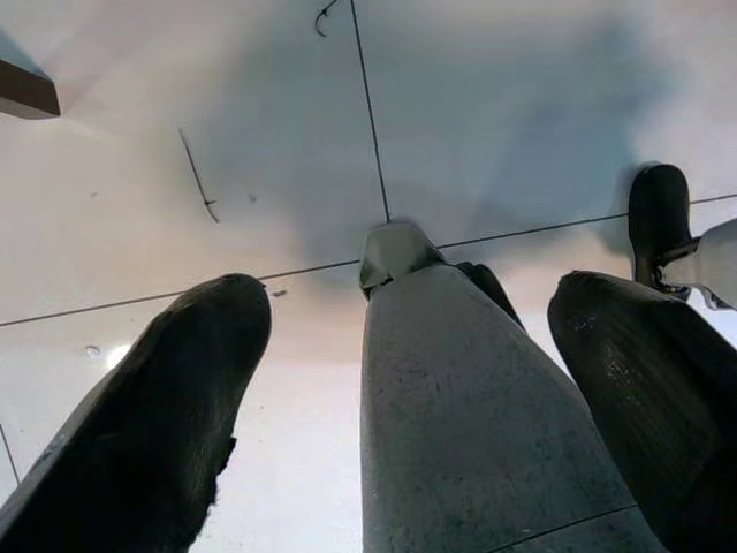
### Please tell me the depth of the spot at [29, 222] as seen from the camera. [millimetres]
599

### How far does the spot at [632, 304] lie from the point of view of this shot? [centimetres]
8.0

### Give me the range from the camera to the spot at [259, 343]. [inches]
3.8

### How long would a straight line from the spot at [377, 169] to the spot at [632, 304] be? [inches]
20.9

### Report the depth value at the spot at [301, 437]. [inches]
24.6

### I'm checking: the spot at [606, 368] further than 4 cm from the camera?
yes

